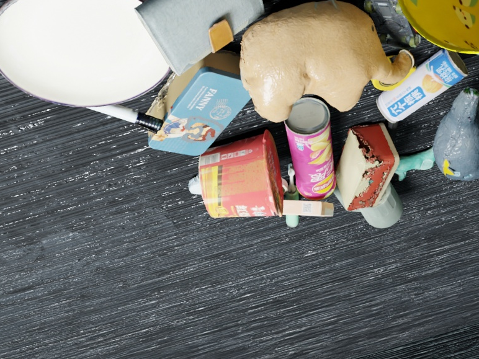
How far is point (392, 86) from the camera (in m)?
0.81
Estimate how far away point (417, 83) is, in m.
0.83
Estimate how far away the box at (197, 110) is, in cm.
75.4
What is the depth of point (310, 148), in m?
0.89
